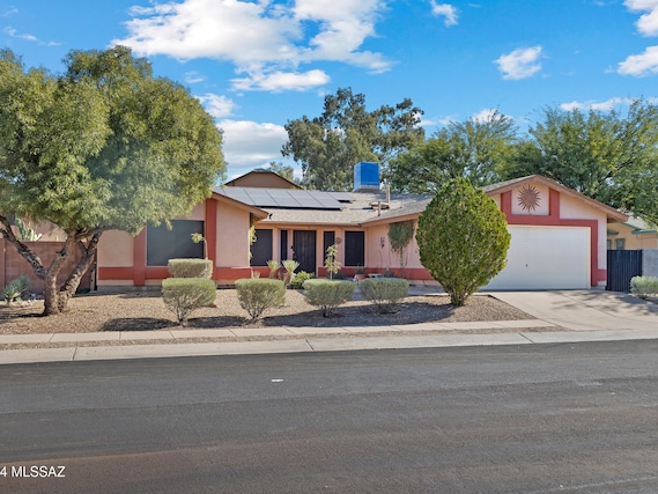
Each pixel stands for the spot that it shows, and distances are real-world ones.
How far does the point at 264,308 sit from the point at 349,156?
133 feet

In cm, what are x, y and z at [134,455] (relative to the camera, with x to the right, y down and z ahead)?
(-172, 184, 577)

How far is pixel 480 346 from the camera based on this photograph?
42.2 ft

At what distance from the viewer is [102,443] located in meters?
6.13

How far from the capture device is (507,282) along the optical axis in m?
22.7

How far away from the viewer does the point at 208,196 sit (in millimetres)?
18394

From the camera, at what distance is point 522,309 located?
58.0 ft

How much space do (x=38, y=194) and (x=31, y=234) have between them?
10700 millimetres

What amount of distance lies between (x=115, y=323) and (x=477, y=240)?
372 inches

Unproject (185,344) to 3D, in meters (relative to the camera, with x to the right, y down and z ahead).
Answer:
(-2.80, 1.90, 12.74)

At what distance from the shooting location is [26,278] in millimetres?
18617

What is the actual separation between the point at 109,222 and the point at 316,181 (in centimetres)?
4197

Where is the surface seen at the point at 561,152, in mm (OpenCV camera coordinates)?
(11032, -4500, 30752)

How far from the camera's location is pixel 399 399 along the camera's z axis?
7.96 metres

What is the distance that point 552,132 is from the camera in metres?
31.7

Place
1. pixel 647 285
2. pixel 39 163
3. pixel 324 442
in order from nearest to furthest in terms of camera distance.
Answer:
pixel 324 442 < pixel 39 163 < pixel 647 285

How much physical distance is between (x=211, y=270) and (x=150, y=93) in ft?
22.9

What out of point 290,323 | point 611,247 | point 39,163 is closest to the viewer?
point 39,163

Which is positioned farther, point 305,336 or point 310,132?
point 310,132

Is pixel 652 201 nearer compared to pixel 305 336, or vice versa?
pixel 305 336

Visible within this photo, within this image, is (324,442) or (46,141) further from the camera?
(46,141)

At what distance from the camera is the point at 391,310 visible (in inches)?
667

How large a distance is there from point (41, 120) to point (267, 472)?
1047cm
